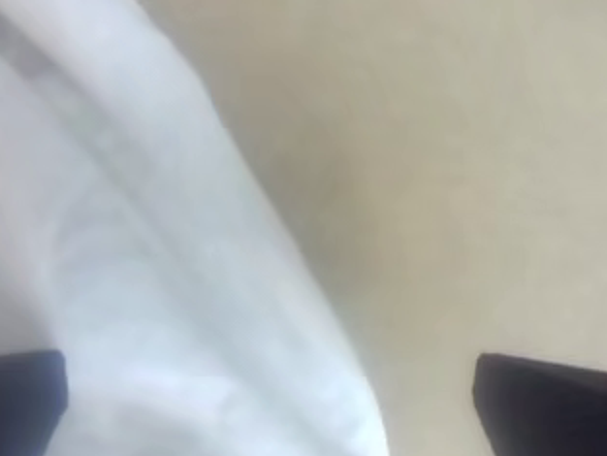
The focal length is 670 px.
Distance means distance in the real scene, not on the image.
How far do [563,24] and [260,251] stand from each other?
110 millimetres

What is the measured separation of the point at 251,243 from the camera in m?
0.118

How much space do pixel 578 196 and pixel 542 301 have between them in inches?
1.09

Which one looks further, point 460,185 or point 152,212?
point 460,185

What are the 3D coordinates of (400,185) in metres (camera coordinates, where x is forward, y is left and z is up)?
(0.156, -0.023, 0.010)

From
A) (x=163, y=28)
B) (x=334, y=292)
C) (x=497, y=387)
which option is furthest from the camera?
(x=163, y=28)

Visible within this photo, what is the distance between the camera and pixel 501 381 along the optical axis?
0.099m

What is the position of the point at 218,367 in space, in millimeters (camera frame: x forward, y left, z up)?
(105, 14, -23)

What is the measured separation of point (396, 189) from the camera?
0.156 metres

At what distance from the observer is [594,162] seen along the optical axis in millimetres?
153

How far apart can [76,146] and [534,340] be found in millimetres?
104

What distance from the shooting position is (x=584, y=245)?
0.146m

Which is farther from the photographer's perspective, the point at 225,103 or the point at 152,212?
the point at 225,103

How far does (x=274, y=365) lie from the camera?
0.359ft

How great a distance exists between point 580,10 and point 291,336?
0.124m

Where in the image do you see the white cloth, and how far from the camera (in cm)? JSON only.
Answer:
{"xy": [159, 336], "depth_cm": 10.5}

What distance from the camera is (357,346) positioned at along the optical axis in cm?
14.4

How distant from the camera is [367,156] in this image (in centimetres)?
15.9
